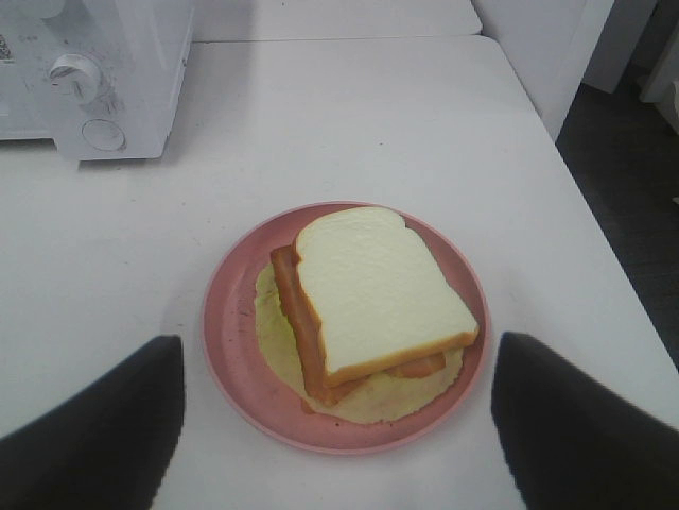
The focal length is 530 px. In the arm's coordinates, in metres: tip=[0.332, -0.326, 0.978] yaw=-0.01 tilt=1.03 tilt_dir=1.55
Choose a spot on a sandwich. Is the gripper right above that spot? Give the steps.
Sandwich: pixel (372, 302)
Where the gripper would land: below the picture
Offset right in the picture ≈ 0.032 m
Offset up in the picture ≈ 0.139 m
Picture right, in the arm's axes = (cos(yaw), sin(yaw)) = (cos(-0.01), sin(-0.01)) = (1.000, -0.010)
Picture up, in the arm's axes = (-sin(yaw), cos(yaw)) = (0.010, 1.000)
Move = offset right × picture right + offset up × picture up = 0.032 × (1.000, -0.010) + 0.139 × (0.010, 1.000) = (0.033, 0.139) m
Goal = tip + move = (0.332, -0.326) + (0.033, 0.139) = (0.365, -0.187) m
Distance to move = √(0.033² + 0.139²) = 0.143 m
Lined up (within 0.02 m)? 0.143 ≥ 0.02, so no
